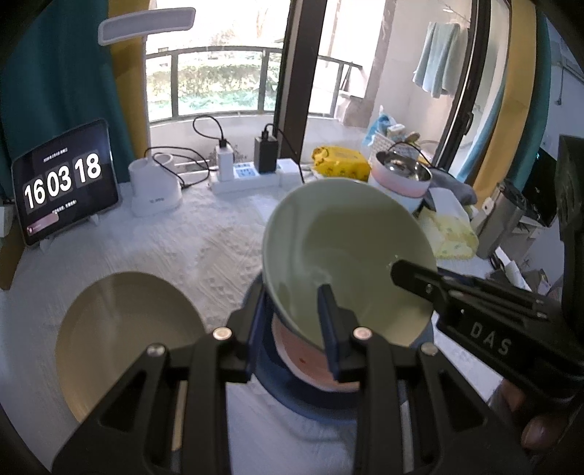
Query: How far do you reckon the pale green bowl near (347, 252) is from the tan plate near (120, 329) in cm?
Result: 25.5 cm
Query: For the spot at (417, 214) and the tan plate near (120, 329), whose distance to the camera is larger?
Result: the spot at (417, 214)
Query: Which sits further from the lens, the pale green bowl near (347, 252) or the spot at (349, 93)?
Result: the spot at (349, 93)
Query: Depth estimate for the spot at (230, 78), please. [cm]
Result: 146.8 cm
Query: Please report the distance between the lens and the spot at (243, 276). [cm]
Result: 27.6 cm
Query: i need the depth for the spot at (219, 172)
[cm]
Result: 37.8 cm
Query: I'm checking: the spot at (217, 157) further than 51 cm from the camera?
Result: nope
